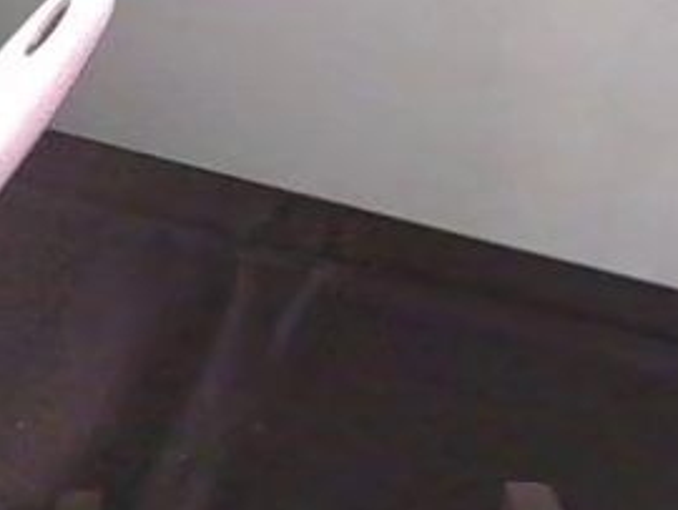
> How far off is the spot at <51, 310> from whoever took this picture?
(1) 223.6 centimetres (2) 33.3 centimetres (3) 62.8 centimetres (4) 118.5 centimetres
(2)
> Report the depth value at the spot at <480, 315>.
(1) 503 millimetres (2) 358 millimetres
(2)
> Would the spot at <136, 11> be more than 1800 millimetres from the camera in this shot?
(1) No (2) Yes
(1)
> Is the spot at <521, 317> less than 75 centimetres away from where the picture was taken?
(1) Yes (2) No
(1)
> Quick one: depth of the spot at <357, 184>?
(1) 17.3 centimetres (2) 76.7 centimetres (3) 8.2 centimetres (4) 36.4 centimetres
(2)
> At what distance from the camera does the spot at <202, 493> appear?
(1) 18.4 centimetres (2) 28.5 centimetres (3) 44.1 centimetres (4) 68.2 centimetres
(2)
